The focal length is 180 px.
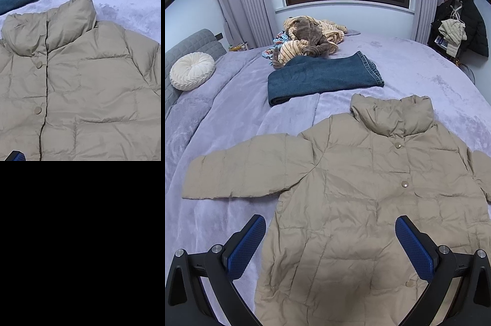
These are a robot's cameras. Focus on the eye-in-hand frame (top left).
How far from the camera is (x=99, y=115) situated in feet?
0.995

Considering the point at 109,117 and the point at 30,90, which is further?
the point at 30,90

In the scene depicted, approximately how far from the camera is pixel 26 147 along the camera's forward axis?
0.931ft

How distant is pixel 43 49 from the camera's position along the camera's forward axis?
0.391 metres

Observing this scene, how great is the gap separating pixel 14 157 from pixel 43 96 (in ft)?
0.824

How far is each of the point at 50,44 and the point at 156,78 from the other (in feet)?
0.742

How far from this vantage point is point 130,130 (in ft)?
0.901

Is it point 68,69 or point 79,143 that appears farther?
point 68,69

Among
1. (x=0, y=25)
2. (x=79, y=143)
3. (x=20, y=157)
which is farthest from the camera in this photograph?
(x=0, y=25)

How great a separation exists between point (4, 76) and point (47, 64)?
0.345 ft

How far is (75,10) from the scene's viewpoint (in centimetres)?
37.3

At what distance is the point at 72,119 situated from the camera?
309mm

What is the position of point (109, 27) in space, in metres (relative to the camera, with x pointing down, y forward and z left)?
(-0.115, 0.380, -0.060)

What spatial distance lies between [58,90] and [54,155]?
0.127 m

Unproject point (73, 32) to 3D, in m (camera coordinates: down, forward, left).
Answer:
(-0.100, 0.374, 0.017)

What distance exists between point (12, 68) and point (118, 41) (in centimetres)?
23.5

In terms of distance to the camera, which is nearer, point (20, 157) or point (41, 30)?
point (20, 157)

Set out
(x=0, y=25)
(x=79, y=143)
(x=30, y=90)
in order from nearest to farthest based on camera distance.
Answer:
(x=79, y=143)
(x=30, y=90)
(x=0, y=25)

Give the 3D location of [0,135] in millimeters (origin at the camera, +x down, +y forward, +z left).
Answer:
(98, 310, 152)

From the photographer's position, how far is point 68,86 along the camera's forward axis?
351mm

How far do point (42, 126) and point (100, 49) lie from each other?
0.594 feet

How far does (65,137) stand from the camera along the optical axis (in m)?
0.290

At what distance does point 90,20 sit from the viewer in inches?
14.85
